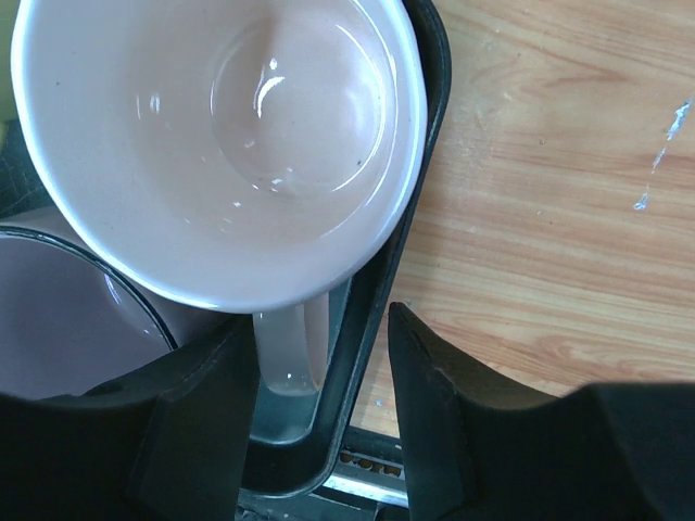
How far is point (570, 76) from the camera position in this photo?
0.154 meters

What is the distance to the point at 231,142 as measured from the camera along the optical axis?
0.546 ft

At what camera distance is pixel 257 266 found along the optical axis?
0.123 metres

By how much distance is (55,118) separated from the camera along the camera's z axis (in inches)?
3.75

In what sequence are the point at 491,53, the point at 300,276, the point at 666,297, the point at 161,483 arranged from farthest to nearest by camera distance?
1. the point at 666,297
2. the point at 491,53
3. the point at 300,276
4. the point at 161,483

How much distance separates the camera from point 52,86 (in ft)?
0.301

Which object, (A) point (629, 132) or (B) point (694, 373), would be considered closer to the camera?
(A) point (629, 132)

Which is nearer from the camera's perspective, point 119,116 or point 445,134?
point 119,116

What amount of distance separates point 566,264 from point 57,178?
182 mm

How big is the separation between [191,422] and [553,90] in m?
0.162

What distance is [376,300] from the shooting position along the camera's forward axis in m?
0.168

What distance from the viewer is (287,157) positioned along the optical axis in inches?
6.65

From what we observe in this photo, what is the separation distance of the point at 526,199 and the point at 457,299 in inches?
2.04

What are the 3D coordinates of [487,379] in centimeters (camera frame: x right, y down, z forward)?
(2.8, 2.4, 8.1)

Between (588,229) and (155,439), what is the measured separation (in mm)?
174

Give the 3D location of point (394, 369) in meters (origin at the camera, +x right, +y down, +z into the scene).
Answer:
(0.016, 0.036, 0.134)

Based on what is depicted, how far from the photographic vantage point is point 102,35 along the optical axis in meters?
0.100

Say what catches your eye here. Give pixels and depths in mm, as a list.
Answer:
- pink cup [217, 141]: 165 mm
